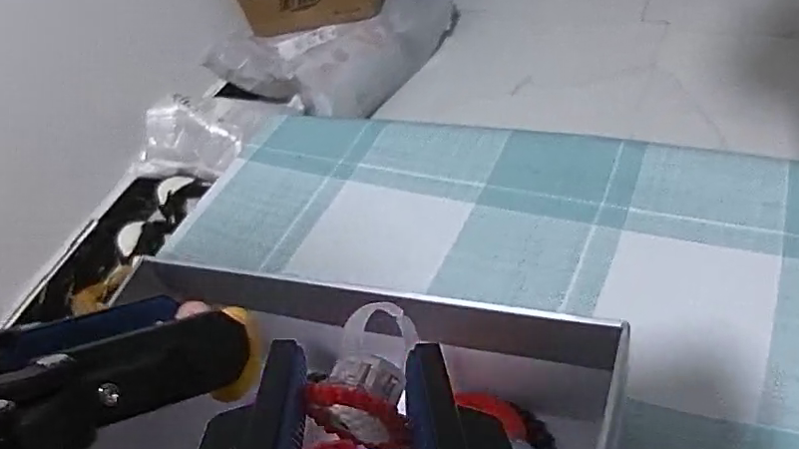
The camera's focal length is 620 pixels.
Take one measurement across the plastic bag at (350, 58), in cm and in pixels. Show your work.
Real size ≈ 41.2 cm
Edges: (253, 93), (452, 22)
Apparent size = √((452 − 253)² + (93 − 22)²) = 211 px
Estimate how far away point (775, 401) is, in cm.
16.6
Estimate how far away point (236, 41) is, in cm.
117.8
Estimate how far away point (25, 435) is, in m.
0.088
